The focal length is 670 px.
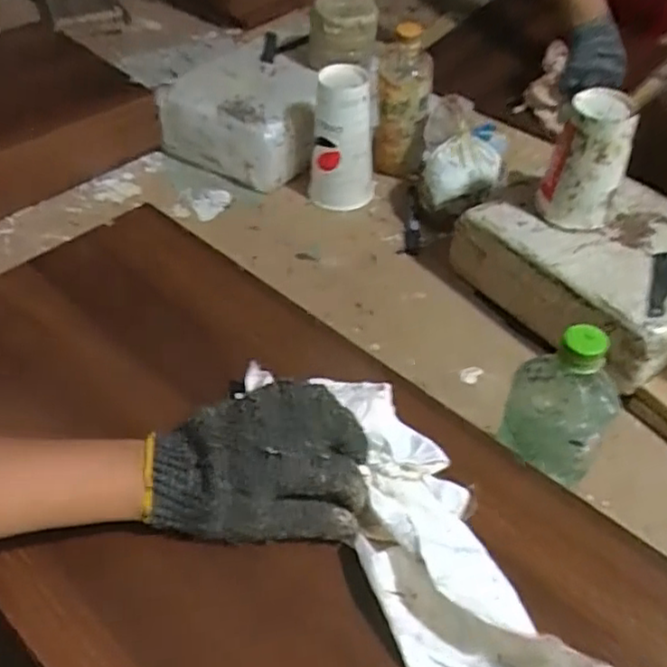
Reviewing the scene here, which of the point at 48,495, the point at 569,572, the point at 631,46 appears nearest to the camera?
the point at 48,495

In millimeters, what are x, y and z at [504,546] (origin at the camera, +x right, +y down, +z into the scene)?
(116, 145, 455)

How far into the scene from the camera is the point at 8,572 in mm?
424

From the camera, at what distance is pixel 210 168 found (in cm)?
89.2

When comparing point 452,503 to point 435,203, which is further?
point 435,203

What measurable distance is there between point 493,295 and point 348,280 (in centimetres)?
16.4

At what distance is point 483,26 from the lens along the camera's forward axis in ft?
3.34

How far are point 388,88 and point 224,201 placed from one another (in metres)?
0.24

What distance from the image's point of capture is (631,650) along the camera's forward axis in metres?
0.41

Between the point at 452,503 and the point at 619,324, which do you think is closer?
the point at 452,503

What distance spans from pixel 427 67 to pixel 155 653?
2.259 feet

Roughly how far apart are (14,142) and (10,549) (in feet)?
1.66

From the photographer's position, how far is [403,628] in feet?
1.30

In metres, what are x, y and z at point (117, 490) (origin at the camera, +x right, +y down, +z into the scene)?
(-0.130, 0.095, 0.405)

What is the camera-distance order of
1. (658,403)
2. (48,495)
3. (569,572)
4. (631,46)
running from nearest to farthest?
(48,495) < (569,572) < (658,403) < (631,46)

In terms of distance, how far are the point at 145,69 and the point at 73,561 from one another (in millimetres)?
695

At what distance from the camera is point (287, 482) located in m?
0.42

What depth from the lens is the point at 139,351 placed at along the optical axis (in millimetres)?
590

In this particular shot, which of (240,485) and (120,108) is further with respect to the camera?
(120,108)

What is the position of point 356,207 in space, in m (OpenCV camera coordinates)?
(0.029, -0.160, 0.849)

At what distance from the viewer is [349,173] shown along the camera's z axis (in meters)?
0.82

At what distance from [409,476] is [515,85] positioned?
758mm

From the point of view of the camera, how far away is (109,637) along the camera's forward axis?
0.40 metres
